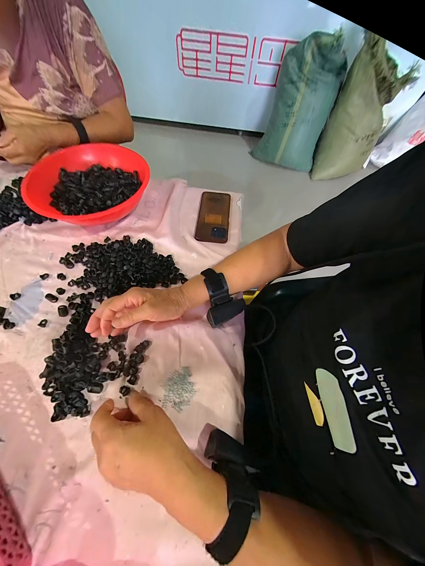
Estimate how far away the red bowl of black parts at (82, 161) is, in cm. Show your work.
Opposite edges: (20, 184), (148, 184)
Actual size across the view ≈ 29.2 cm
Size in the image = 148 − 20 = 128 px
Focal length ≈ 190 px
Depth = focal length × actual size / size in the image = 190 × 29.2 / 128 = 43.3 cm
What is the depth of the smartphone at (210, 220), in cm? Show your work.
Opposite edges: (215, 192), (210, 242)
Actual size across the view ≈ 12.7 cm
Size in the image = √((215 − 210)² + (242 − 192)²) = 50 px
Depth = focal length × actual size / size in the image = 190 × 12.7 / 50 = 48.3 cm
